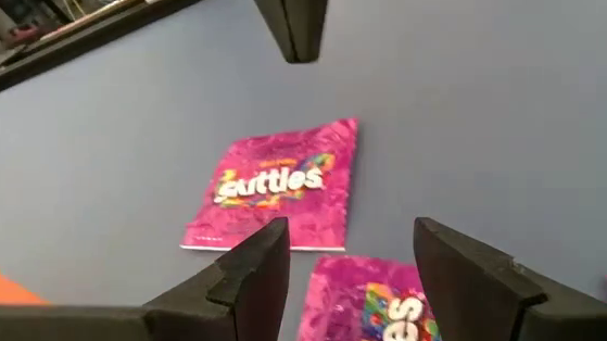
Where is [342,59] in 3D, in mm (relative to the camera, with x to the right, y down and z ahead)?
(25, -72, 227)

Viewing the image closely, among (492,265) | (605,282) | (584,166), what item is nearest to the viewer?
(492,265)

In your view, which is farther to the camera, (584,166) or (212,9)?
(212,9)

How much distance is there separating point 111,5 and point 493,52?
509 millimetres

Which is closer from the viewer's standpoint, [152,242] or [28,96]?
[152,242]

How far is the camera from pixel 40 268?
21.2 centimetres

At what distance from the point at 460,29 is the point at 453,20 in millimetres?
12

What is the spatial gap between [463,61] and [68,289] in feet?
0.79

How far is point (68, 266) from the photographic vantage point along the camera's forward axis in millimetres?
203

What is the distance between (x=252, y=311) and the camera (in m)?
0.07

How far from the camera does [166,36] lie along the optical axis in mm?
392

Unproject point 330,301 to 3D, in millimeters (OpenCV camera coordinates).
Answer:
(10, 47, 125)

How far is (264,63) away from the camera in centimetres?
26.5

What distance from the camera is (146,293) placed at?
0.544 ft

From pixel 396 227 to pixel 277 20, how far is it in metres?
0.09

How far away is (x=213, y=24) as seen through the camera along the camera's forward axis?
362 millimetres

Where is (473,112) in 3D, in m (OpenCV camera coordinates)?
(0.078, -0.026, 0.157)

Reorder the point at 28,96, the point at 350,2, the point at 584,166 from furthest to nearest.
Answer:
the point at 28,96 → the point at 350,2 → the point at 584,166

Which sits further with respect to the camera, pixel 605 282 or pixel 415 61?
pixel 415 61

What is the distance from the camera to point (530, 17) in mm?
182

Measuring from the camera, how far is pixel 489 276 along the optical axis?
0.215 ft

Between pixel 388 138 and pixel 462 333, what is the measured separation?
105 mm
